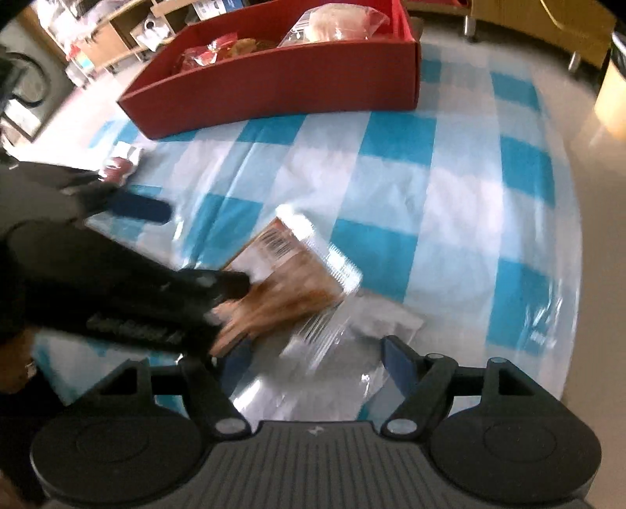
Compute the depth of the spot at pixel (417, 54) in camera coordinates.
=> Maybe 6.0 in.
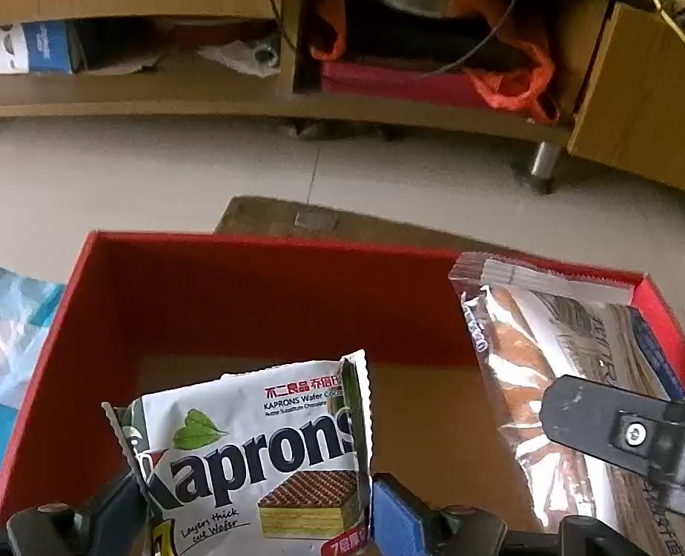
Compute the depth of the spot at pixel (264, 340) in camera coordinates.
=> Maybe 10.1 in.
